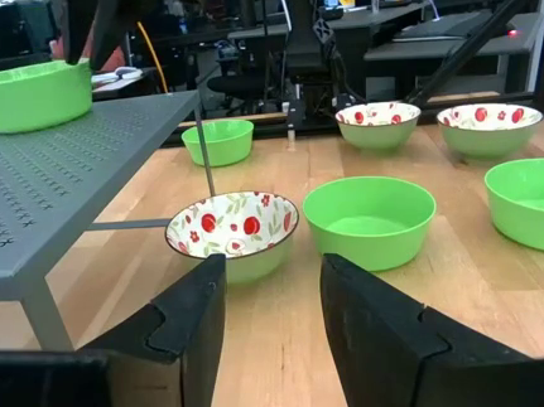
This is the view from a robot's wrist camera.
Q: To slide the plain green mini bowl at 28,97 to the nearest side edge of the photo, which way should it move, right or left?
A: left
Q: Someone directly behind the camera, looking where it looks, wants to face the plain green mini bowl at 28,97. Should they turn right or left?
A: left
